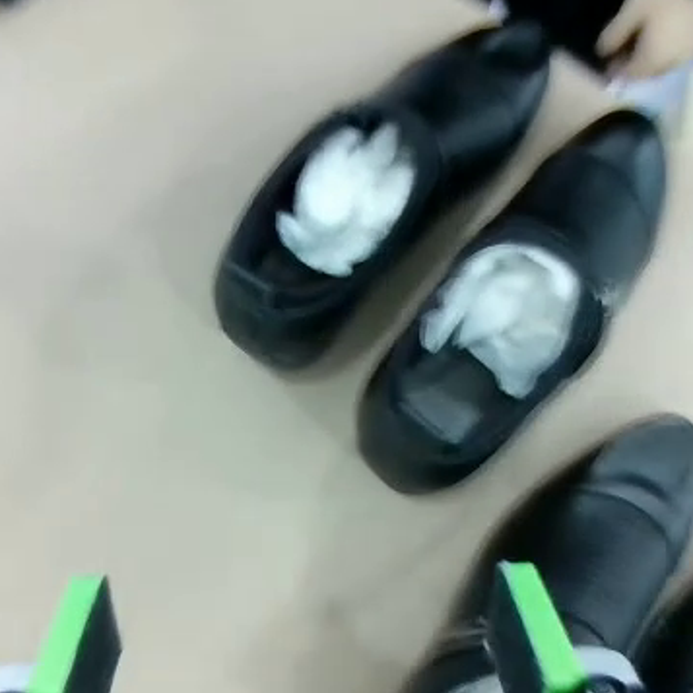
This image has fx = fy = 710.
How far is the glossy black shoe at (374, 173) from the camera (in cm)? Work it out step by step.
True size ~ 7.4 cm
Opposite edges: (321, 123), (430, 226)
Apparent size = sqrt((430 - 321)**2 + (226 - 123)**2) = 150 px
Depth = focal length * true size / apparent size = 710 * 7.4 / 150 = 35.0 cm
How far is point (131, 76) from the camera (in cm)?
43.6
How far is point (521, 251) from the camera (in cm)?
29.7
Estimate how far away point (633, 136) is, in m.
0.360
